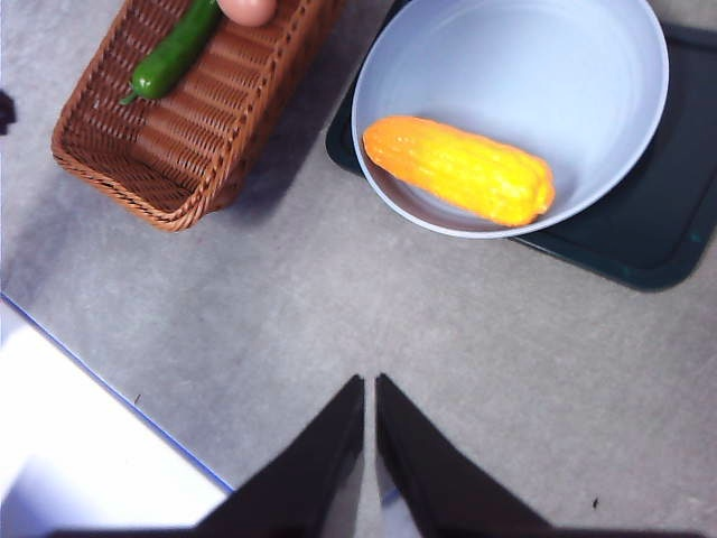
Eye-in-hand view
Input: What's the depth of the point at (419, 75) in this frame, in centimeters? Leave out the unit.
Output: 38
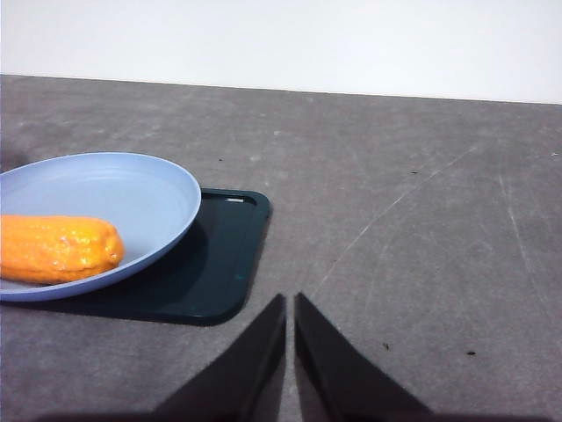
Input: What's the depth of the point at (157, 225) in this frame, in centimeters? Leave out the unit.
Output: 34
